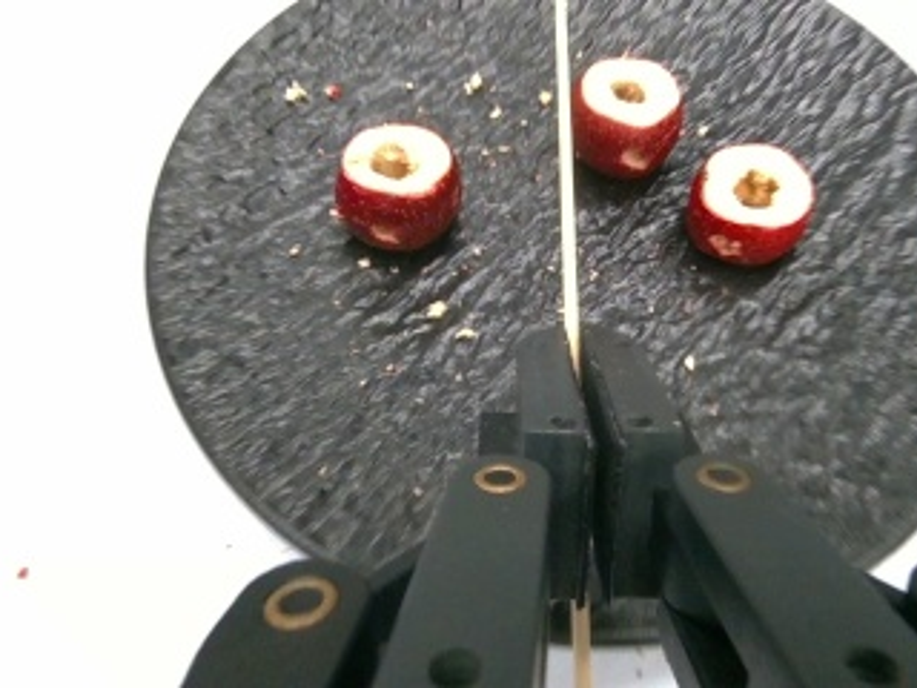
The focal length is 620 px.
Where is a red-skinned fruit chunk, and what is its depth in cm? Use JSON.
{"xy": [399, 170], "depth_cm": 15.4}
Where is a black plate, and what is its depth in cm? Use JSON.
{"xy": [846, 342], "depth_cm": 14.5}
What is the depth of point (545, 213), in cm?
16.7
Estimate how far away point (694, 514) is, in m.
0.065
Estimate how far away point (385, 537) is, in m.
0.119
